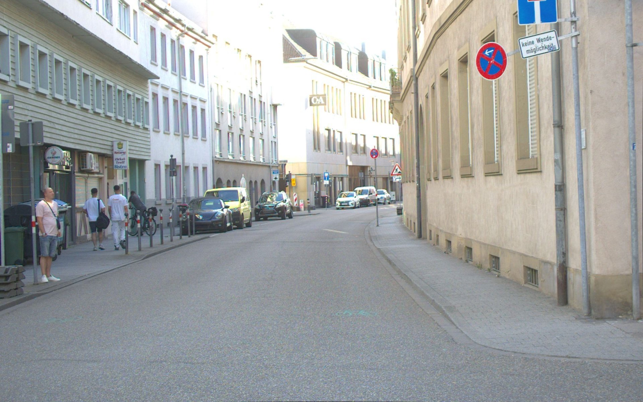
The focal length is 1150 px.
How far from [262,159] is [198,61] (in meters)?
17.2

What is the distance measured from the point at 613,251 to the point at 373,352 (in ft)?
10.3

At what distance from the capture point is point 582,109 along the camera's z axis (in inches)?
509

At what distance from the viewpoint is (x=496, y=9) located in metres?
18.7

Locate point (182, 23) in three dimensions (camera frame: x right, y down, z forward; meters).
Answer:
(-6.44, -8.10, 54.02)

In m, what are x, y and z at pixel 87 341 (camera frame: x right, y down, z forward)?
(-2.38, 1.47, 11.80)

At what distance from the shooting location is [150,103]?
4585 cm

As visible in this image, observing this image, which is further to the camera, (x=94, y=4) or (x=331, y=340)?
(x=94, y=4)

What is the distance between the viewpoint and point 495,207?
763 inches

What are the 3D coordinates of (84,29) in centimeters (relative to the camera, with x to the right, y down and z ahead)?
(-669, -475, 3275)

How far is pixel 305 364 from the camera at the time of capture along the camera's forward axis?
9688 mm

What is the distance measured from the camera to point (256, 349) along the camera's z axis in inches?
423

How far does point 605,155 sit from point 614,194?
1.39 feet

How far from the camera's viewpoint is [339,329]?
489 inches

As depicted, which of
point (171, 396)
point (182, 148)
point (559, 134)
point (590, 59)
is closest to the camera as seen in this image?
point (171, 396)

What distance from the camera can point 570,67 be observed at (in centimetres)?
1338

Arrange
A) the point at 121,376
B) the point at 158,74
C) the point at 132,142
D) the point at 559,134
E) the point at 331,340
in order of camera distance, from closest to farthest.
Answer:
the point at 121,376, the point at 331,340, the point at 559,134, the point at 132,142, the point at 158,74

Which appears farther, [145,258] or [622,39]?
[145,258]

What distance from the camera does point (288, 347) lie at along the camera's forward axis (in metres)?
11.0

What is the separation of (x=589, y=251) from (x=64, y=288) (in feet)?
32.2

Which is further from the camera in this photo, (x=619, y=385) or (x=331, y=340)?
(x=331, y=340)

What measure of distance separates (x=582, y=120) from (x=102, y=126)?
25.7 m

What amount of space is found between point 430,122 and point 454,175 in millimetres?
9537
